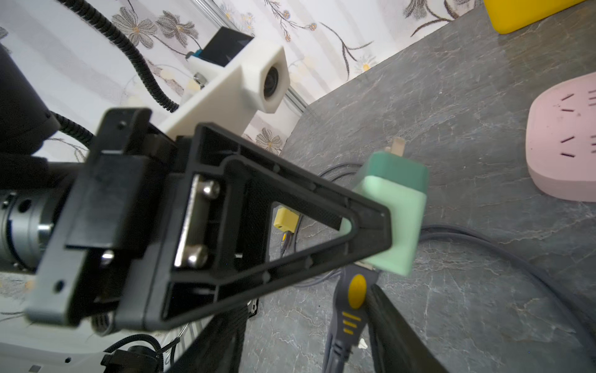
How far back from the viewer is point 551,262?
149 millimetres

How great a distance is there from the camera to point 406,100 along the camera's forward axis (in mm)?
374

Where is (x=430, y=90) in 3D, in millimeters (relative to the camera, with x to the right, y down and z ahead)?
(208, -137, 340)

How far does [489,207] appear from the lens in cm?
19.4

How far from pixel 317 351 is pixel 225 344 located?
21.7cm

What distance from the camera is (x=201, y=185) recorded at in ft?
0.226

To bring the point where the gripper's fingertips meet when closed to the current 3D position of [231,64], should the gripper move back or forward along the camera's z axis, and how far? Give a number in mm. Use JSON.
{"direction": "forward", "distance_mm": 20}

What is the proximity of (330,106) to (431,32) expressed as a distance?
10.91 inches

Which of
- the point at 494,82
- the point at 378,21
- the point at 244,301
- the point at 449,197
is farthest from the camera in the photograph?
the point at 378,21

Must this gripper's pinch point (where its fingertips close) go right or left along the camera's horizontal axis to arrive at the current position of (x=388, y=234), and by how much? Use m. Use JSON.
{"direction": "right", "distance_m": 0.028}

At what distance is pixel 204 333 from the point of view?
70mm

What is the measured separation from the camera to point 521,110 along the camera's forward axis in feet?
0.720

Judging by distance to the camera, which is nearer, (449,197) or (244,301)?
(244,301)

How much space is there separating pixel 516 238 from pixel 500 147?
0.094m

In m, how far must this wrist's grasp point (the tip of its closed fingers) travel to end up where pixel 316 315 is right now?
0.207

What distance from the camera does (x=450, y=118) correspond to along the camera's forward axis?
11.09 inches

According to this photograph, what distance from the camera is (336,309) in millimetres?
92

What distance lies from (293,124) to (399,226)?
0.813 m

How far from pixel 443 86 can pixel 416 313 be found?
303 mm

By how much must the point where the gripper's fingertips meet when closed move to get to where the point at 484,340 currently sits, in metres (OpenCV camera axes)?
(0.131, 0.057, 0.057)

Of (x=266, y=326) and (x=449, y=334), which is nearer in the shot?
(x=449, y=334)

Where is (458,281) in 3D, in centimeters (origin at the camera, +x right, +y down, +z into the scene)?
(13.5, 8.1, 18.1)

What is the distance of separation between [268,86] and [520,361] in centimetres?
23.0

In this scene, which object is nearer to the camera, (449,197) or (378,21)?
(449,197)

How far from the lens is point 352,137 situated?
1.457 feet

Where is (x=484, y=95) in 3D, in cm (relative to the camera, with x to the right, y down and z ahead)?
(22.8, -10.0, 26.2)

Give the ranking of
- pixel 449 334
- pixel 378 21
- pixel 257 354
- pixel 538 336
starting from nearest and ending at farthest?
1. pixel 538 336
2. pixel 449 334
3. pixel 257 354
4. pixel 378 21
